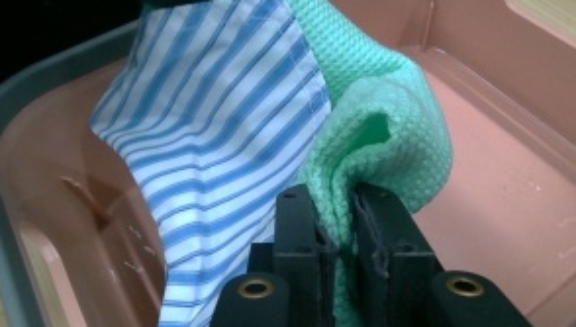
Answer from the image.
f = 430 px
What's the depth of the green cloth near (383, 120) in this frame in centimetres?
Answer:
9.7 cm
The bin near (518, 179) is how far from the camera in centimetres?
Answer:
22.6 cm
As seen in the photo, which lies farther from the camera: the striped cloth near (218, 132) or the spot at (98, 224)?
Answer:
the spot at (98, 224)
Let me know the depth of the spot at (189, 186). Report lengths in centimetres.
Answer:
13.7 cm
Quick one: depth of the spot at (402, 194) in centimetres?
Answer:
11.1 cm
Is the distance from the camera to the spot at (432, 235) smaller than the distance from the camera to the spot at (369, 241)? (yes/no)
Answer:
no
